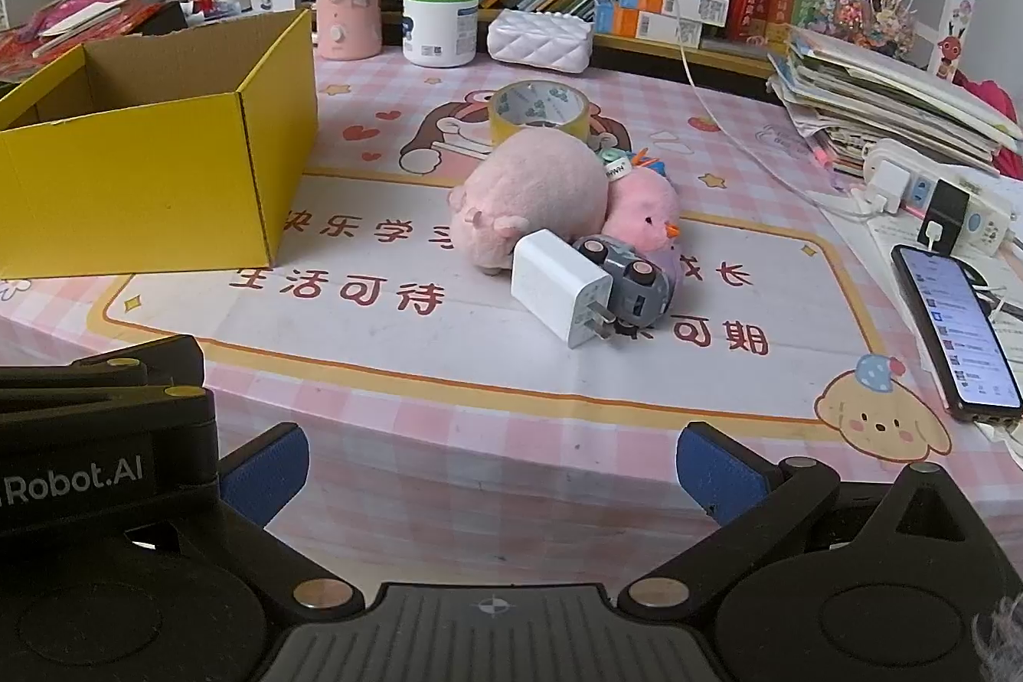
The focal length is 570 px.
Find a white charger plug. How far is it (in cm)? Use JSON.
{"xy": [560, 288], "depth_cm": 30.1}
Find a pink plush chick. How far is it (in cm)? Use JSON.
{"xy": [645, 216], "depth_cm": 35.3}
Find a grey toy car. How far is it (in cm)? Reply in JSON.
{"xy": [625, 281], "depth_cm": 31.1}
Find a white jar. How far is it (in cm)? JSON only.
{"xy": [439, 24], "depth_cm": 63.6}
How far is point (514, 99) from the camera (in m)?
0.50
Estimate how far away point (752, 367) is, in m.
0.32
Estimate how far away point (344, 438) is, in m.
0.28
